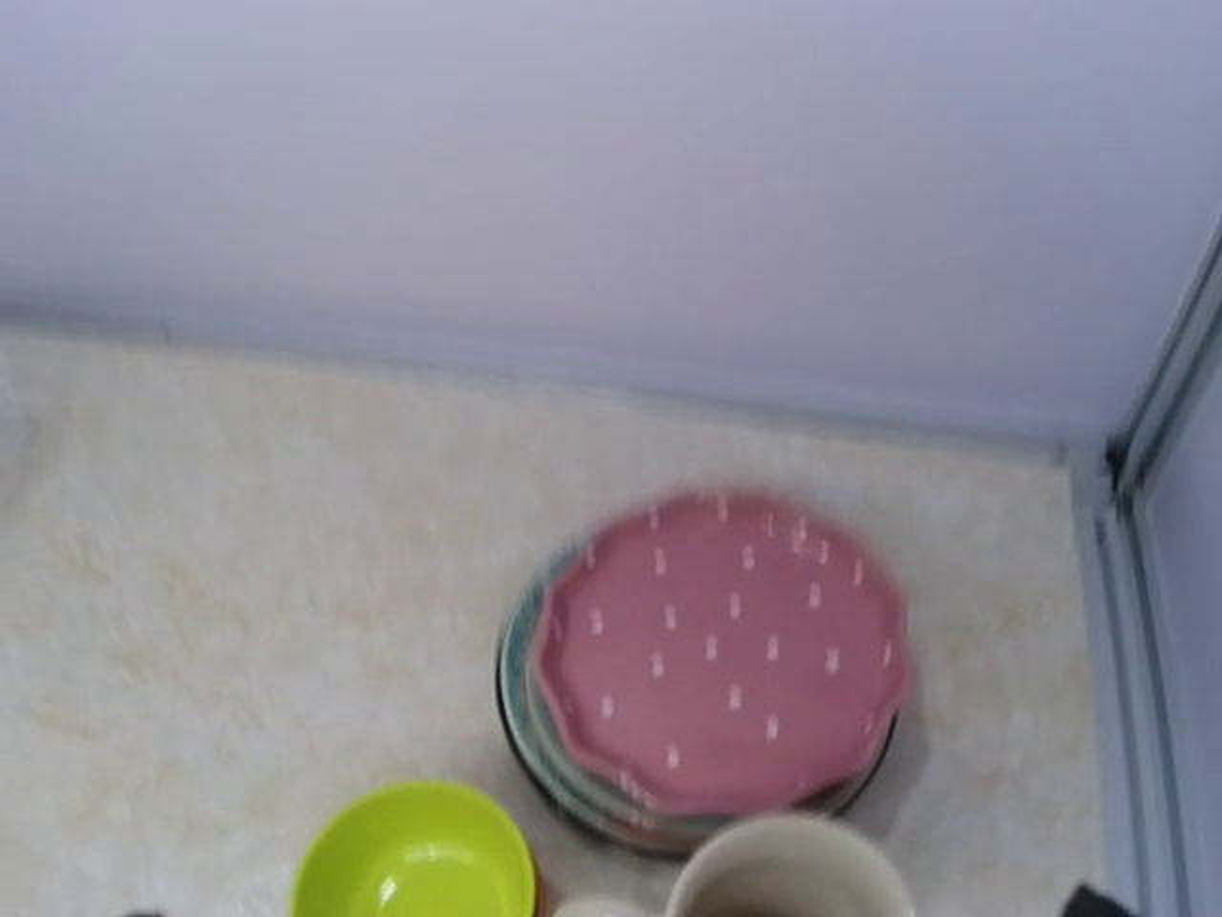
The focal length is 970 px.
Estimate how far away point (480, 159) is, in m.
0.619
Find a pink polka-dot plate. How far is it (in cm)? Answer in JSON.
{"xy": [722, 663], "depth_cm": 50.1}
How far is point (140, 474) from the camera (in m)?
0.670
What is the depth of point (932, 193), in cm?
57.4
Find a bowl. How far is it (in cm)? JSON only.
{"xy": [430, 845], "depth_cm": 45.2}
